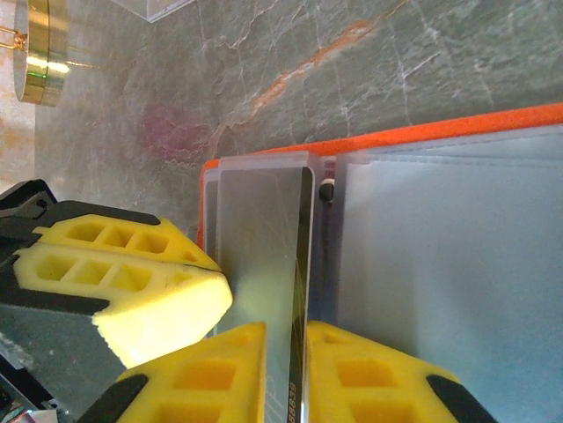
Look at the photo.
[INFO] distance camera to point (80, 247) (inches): 4.4
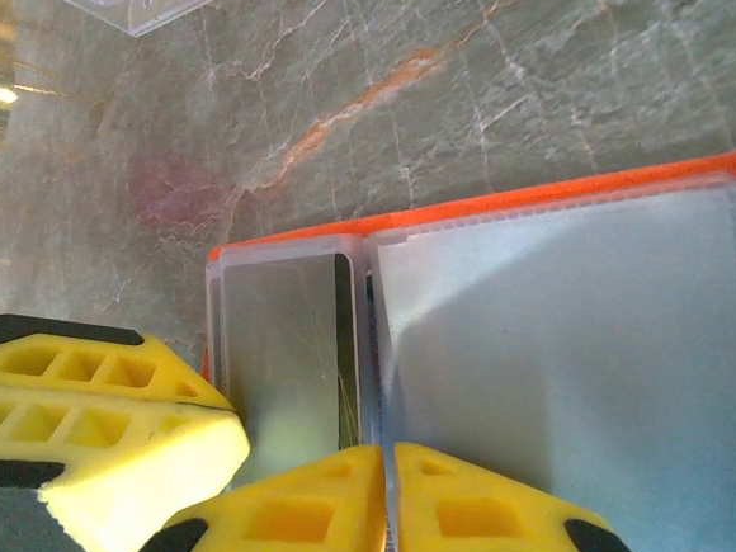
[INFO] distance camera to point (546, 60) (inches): 3.2
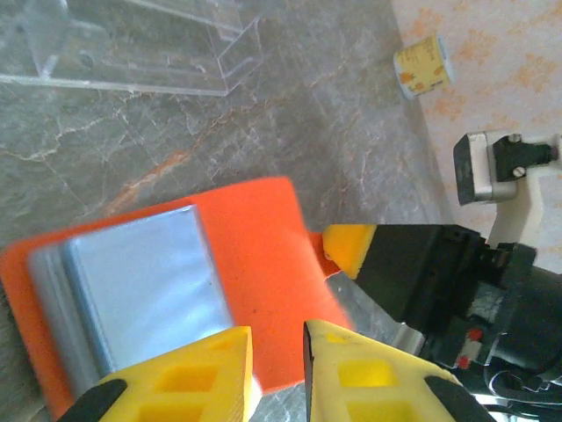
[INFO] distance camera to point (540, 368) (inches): 6.9
